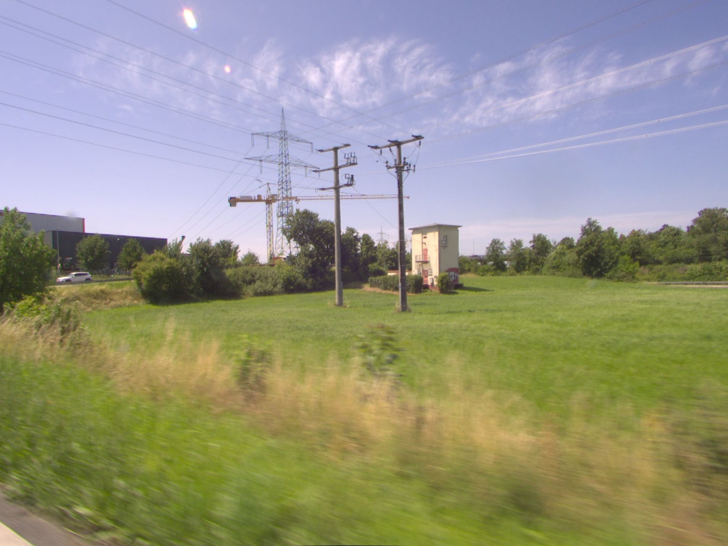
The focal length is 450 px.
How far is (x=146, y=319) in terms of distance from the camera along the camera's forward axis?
32.0m

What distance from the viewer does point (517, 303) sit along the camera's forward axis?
45.3 m

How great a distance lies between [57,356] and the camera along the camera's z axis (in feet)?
24.6

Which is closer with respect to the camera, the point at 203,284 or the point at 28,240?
the point at 28,240

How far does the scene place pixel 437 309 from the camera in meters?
41.4

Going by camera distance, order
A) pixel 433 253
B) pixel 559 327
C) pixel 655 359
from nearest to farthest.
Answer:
pixel 655 359, pixel 559 327, pixel 433 253

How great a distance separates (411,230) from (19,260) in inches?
2178

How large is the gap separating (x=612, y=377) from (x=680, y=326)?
15236mm

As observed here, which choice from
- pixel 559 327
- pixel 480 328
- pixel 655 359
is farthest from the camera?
pixel 559 327

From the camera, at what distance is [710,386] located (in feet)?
37.2

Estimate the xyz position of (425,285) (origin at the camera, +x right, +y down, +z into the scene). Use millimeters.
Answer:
(10211, 2060, 74811)

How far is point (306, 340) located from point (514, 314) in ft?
60.4

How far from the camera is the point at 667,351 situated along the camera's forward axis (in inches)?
634

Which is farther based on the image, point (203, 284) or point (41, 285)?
point (203, 284)

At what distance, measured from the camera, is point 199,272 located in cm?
6198

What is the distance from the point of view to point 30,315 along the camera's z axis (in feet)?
39.3

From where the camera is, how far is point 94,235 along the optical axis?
76.6m

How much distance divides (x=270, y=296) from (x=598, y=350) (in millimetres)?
54058

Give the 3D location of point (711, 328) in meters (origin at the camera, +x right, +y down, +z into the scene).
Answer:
(16.85, 2.59, 22.32)

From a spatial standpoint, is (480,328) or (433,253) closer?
(480,328)

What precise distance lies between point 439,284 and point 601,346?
52.2 m

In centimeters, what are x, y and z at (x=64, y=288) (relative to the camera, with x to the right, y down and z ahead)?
(-3252, 165, 4724)

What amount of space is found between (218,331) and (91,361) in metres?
17.4
